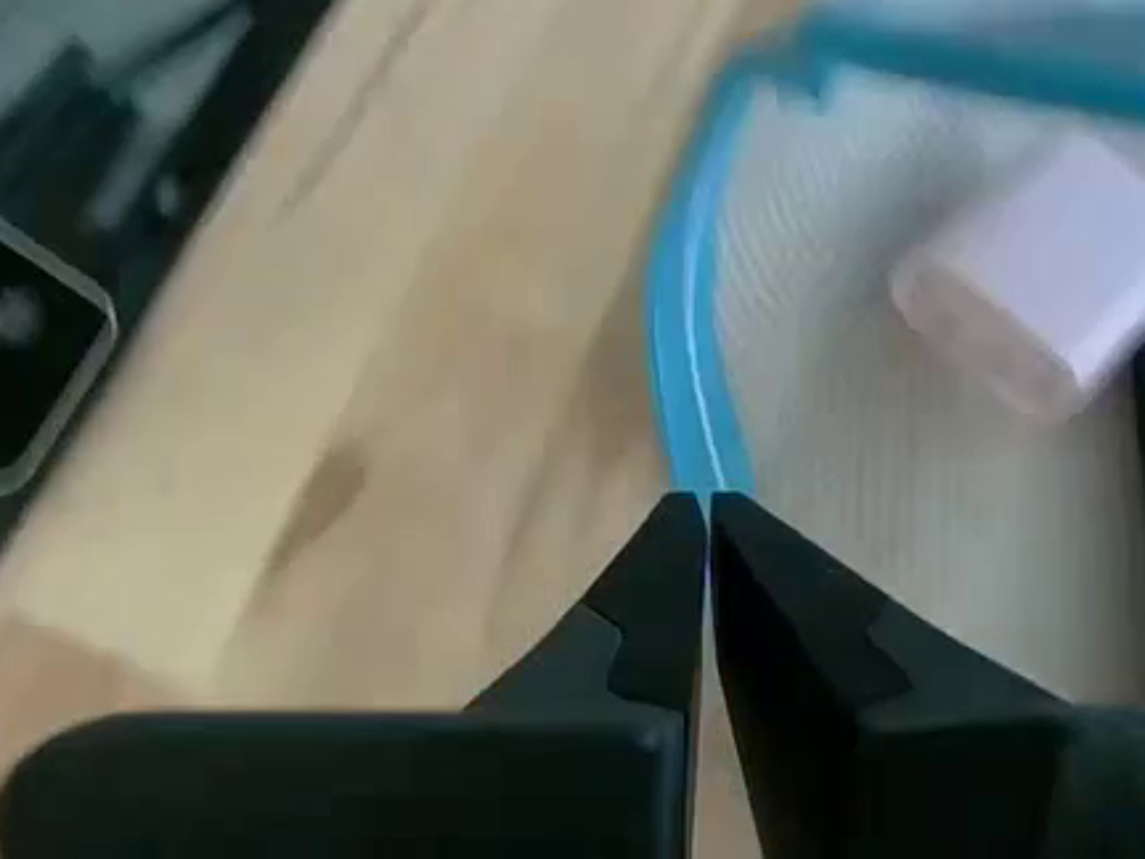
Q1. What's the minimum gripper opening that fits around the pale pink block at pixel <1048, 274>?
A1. Around 5.5 cm across.

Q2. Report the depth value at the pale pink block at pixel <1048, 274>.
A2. Maybe 17.5 cm.

